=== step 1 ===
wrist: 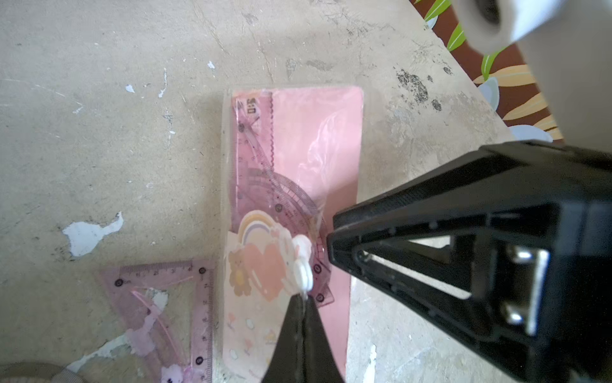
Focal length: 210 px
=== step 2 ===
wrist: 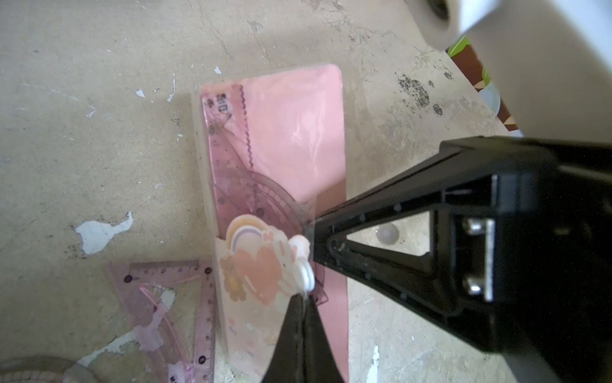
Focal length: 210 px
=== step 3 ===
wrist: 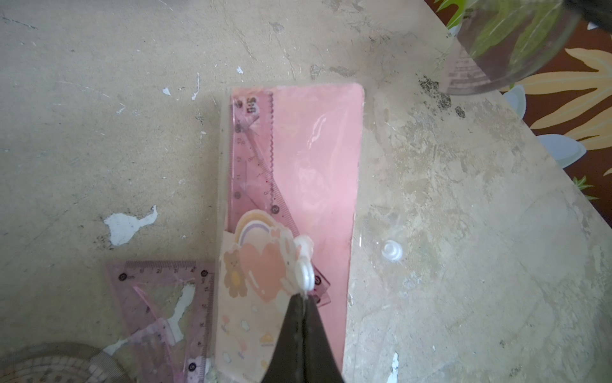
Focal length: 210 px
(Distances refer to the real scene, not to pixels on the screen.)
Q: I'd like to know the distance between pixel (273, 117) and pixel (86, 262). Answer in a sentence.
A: The segment joining pixel (273, 117) and pixel (86, 262) has a length of 0.143 metres.
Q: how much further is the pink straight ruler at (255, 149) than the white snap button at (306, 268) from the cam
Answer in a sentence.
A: With the white snap button at (306, 268) set to zero depth, the pink straight ruler at (255, 149) sits at 0.026 metres.
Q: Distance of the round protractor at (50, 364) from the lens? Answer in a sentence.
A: The z-distance from the camera to the round protractor at (50, 364) is 0.114 metres.
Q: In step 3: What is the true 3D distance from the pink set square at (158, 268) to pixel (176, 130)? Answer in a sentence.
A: The distance separating the pink set square at (158, 268) and pixel (176, 130) is roughly 0.102 metres.
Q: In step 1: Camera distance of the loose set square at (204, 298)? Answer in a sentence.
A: The distance from the camera to the loose set square at (204, 298) is 0.146 metres.
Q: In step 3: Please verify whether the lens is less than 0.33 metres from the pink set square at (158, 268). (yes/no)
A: Yes
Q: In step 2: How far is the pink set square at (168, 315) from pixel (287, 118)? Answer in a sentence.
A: The Euclidean distance from the pink set square at (168, 315) to pixel (287, 118) measures 0.138 metres.
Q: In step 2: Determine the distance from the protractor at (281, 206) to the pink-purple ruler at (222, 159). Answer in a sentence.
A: The real-world distance between the protractor at (281, 206) and the pink-purple ruler at (222, 159) is approximately 0.036 metres.
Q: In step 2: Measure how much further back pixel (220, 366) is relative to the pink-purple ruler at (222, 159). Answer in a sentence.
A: Compared with the pink-purple ruler at (222, 159), pixel (220, 366) is farther from the lens by 0.034 metres.
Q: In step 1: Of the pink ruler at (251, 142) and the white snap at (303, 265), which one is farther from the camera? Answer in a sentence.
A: Of the two, the white snap at (303, 265) and the pink ruler at (251, 142), the farther is the pink ruler.
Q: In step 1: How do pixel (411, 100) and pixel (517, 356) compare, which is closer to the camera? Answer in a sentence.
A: Comparing pixel (411, 100) and pixel (517, 356), the smaller distance from the camera belongs to pixel (517, 356).
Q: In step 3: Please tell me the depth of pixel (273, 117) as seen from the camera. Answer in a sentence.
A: The image puts pixel (273, 117) at a depth of 0.115 metres.
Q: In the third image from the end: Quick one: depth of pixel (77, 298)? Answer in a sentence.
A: In camera coordinates, pixel (77, 298) has a depth of 0.125 metres.
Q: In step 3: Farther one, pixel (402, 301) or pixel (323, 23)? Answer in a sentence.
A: Between pixel (323, 23) and pixel (402, 301), the one that lies farther from the camera is pixel (323, 23).
